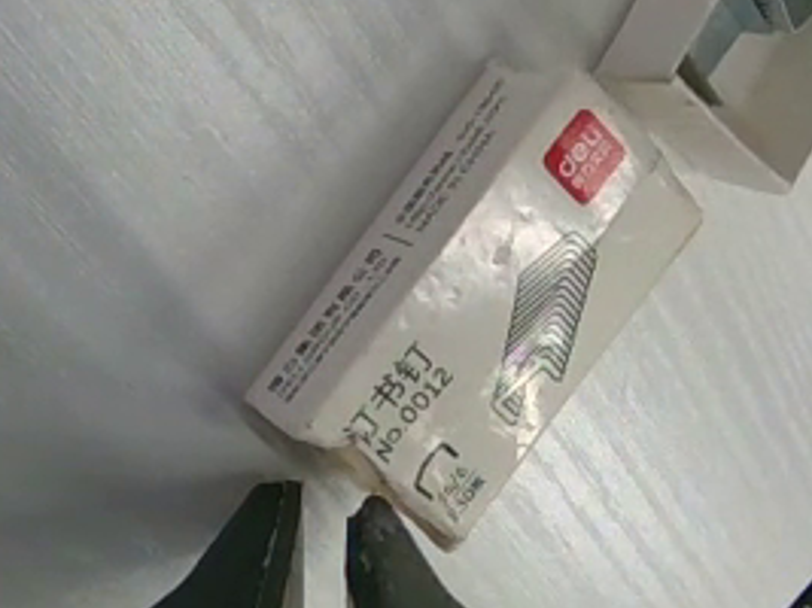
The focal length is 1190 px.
the small printed box seen at (x=542, y=217) long side: 5.1 cm.
required jaw opening for the small printed box seen at (x=542, y=217): 3.2 cm.
